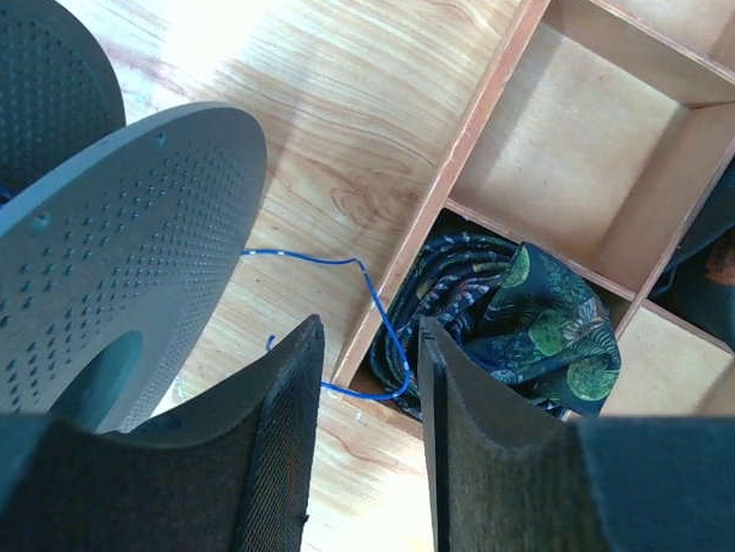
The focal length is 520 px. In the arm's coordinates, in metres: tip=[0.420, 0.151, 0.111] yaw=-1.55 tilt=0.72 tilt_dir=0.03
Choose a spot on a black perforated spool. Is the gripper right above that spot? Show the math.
Black perforated spool: pixel (96, 264)
Spot straight below the gripper: (379, 294)
Gap right in the picture ≈ -0.053 m
Gap up in the picture ≈ 0.025 m
Picture right, in the arm's axes = (cos(yaw), sin(yaw)) = (cos(-1.55), sin(-1.55)) = (0.021, -1.000)
Picture up, in the arm's axes = (-sin(yaw), cos(yaw)) = (1.000, 0.021)
Move = gap right · picture right + gap up · picture up = -0.053 · (0.021, -1.000) + 0.025 · (1.000, 0.021) = (0.024, 0.054) m
New position = tip + move = (0.420, 0.151) + (0.024, 0.054) = (0.444, 0.205) m
Length of the move = √(0.024² + 0.054²) = 0.059 m
Lined up (within 0.02 m)? 0.059 ≥ 0.02, so no
